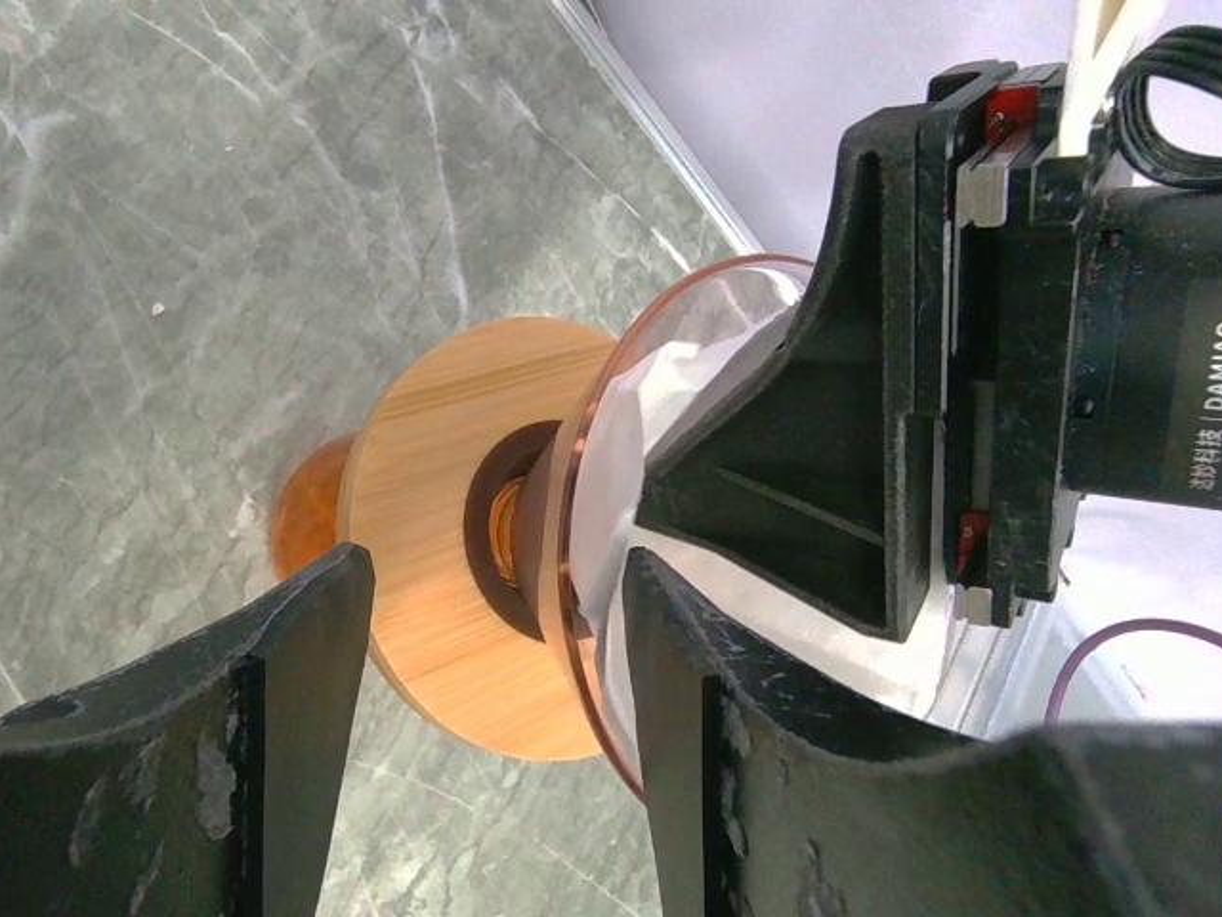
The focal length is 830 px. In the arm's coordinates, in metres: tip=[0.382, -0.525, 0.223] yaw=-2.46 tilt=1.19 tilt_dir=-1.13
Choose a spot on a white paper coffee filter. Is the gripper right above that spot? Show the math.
White paper coffee filter: pixel (676, 392)
Where the gripper would land: (250, 611)
Error right in the picture ≈ 0.019 m
Error up in the picture ≈ 0.027 m
Picture right, in the arm's axes = (cos(yaw), sin(yaw)) = (cos(-2.46), sin(-2.46)) = (-0.777, -0.630)
Picture up, in the arm's axes = (-sin(yaw), cos(yaw)) = (0.630, -0.777)
Move = error right · picture right + error up · picture up = 0.019 · (-0.777, -0.630) + 0.027 · (0.630, -0.777) = (0.002, -0.033) m
New position = tip + move = (0.382, -0.525) + (0.002, -0.033) = (0.384, -0.558) m
Distance to move = √(0.002² + (-0.033)²) = 0.033 m
Lined up (within 0.02 m)? 0.033 ≥ 0.02, so no
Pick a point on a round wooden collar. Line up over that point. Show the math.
Round wooden collar: pixel (440, 554)
Where the gripper would land: (250, 611)
Error right in the picture ≈ 0.014 m
Error up in the picture ≈ 0.008 m
Picture right, in the arm's axes = (cos(yaw), sin(yaw)) = (cos(-2.46), sin(-2.46)) = (-0.777, -0.630)
Picture up, in the arm's axes = (-sin(yaw), cos(yaw)) = (0.630, -0.777)
Move = error right · picture right + error up · picture up = 0.014 · (-0.777, -0.630) + 0.008 · (0.630, -0.777) = (-0.006, -0.015) m
New position = tip + move = (0.382, -0.525) + (-0.006, -0.015) = (0.376, -0.540) m
Distance to move = √((-0.006)² + (-0.015)²) = 0.016 m
Lined up to begin with (within 0.02 m)? 0.016 < 0.02, so yes
